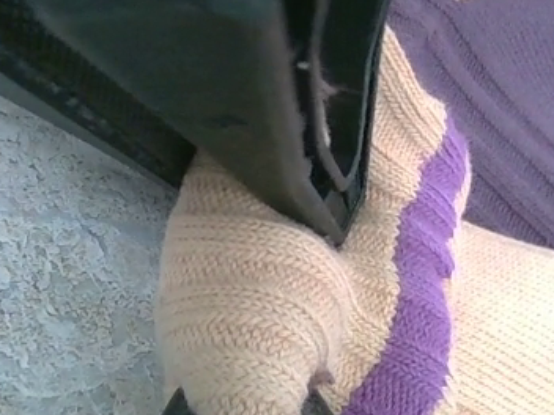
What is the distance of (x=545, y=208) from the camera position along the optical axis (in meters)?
0.161

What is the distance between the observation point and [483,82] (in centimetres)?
16.9

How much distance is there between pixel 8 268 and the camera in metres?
0.108

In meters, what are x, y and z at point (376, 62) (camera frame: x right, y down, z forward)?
(0.015, -0.022, 0.096)

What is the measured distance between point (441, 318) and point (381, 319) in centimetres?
1.1

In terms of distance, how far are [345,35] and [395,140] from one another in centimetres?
2.7

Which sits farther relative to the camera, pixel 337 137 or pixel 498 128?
pixel 498 128

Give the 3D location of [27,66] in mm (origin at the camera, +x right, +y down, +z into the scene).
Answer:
(-28, -16, 66)

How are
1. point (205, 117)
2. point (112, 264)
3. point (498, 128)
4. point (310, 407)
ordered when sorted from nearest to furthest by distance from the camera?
1. point (205, 117)
2. point (310, 407)
3. point (112, 264)
4. point (498, 128)

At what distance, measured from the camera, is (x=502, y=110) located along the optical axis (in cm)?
16.7

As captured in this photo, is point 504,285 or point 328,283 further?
point 504,285

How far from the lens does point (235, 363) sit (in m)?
0.078

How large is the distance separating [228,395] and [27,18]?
0.050 meters

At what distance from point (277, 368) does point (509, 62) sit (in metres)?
0.129

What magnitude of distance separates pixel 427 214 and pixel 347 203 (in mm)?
18

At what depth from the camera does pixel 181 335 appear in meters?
0.082

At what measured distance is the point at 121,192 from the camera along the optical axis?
4.88 inches

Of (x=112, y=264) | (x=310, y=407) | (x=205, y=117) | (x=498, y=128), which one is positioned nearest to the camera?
(x=205, y=117)

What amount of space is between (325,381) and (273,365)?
0.013 meters

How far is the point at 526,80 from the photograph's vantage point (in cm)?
17.4

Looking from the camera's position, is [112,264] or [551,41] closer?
[112,264]

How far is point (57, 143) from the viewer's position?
122 mm

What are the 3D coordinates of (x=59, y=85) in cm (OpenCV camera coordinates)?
(-2.6, -1.4, 7.0)
